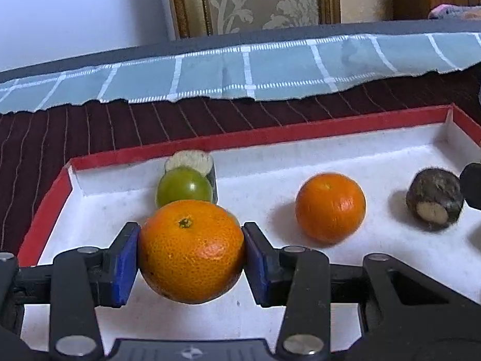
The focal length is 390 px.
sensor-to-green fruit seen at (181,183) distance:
8 in
